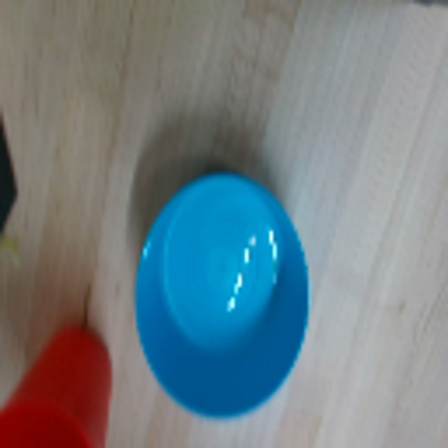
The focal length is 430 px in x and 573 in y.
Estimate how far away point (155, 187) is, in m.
0.310
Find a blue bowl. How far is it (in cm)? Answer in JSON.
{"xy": [222, 306], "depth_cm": 32.9}
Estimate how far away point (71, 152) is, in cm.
30.4
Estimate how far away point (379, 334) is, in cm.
33.9
